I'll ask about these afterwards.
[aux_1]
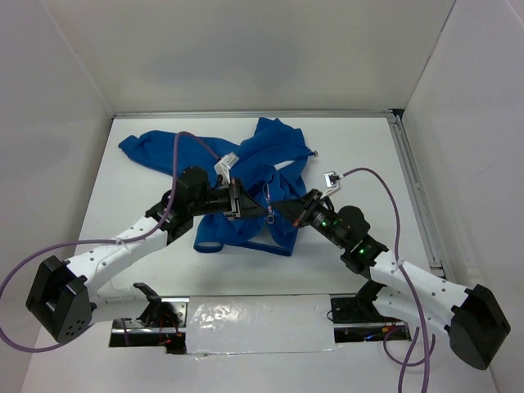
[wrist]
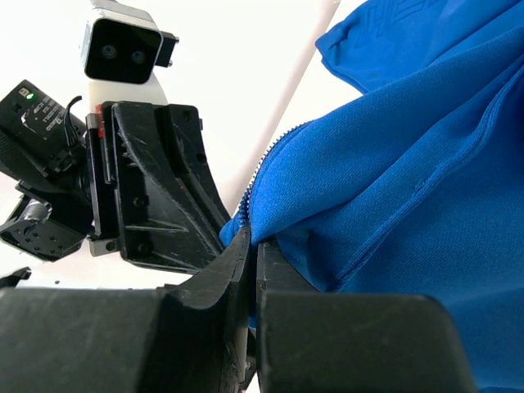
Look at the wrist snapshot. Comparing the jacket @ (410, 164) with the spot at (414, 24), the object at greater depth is the spot at (414, 24).
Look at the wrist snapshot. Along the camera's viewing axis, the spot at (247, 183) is 32.5 in out.
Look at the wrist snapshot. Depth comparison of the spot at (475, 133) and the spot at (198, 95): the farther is the spot at (198, 95).
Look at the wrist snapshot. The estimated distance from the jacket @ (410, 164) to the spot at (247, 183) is 27.7 in.
